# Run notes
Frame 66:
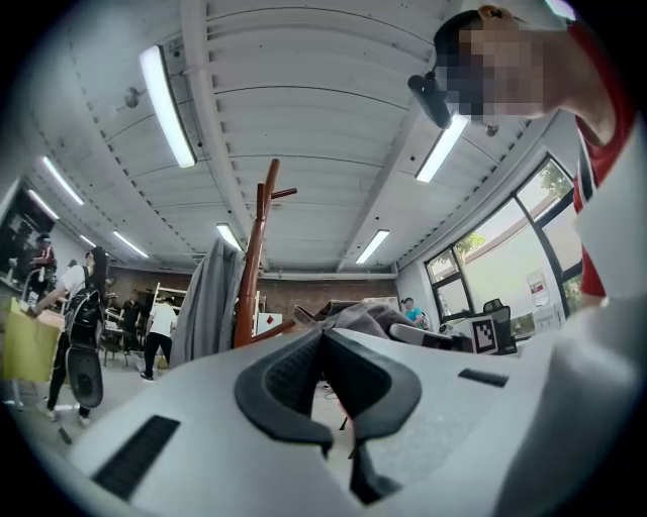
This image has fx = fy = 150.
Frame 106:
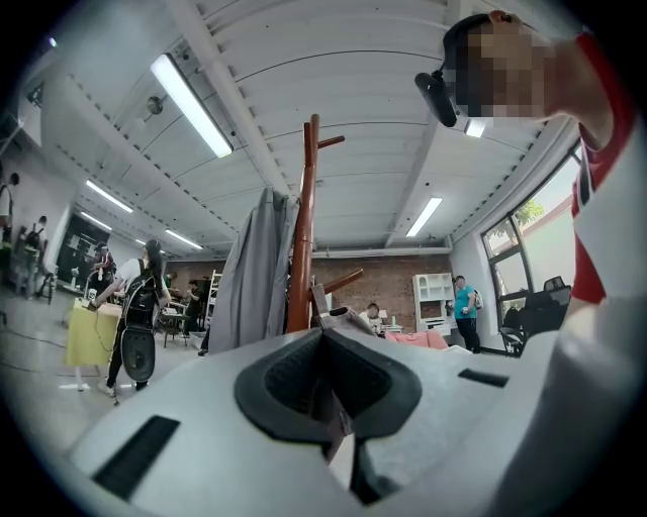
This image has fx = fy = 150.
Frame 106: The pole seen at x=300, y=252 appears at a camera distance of 0.24m.
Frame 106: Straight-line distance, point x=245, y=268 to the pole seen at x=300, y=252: 0.09m.
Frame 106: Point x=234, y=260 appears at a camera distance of 0.23m.
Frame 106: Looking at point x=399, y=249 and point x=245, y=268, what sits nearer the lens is point x=245, y=268.
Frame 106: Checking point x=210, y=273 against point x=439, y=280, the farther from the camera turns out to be point x=210, y=273.
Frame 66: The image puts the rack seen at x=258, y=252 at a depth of 0.33m.
